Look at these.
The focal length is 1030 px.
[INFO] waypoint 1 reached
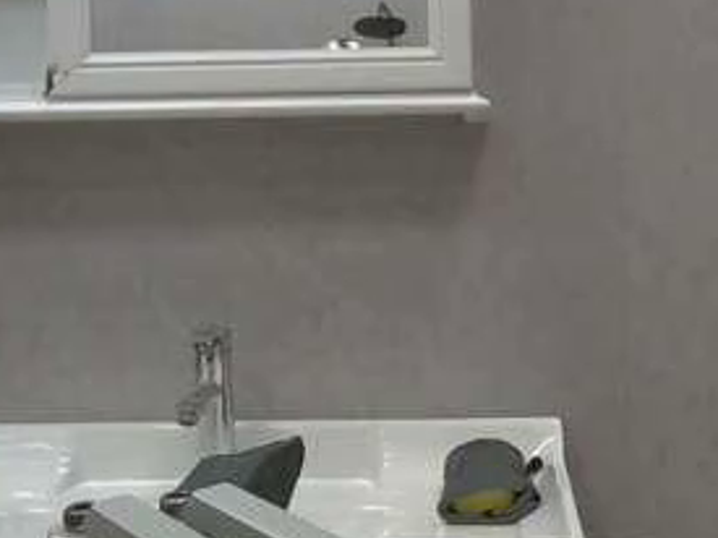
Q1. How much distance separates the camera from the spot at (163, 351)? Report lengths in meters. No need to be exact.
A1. 1.3m.

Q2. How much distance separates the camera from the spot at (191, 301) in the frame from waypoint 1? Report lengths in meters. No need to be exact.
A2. 1.3m.

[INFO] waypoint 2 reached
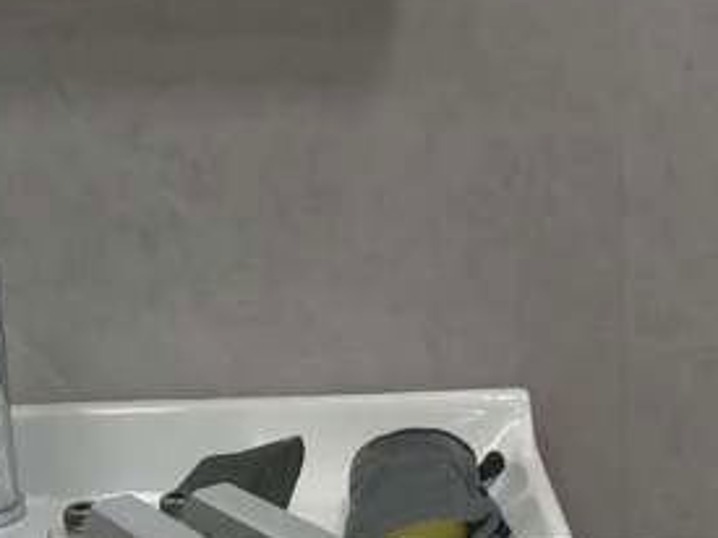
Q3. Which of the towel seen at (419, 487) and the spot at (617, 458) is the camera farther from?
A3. The spot at (617, 458).

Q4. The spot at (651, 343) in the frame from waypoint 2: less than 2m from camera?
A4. Yes.

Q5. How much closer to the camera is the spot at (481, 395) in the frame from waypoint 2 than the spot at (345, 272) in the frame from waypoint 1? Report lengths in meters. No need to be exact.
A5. 0.5m.

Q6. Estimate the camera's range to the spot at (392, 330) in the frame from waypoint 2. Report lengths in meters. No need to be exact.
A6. 0.8m.

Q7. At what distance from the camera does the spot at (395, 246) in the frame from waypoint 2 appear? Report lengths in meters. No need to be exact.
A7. 0.8m.

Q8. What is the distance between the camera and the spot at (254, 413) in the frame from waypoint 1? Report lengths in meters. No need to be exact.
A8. 1.3m.

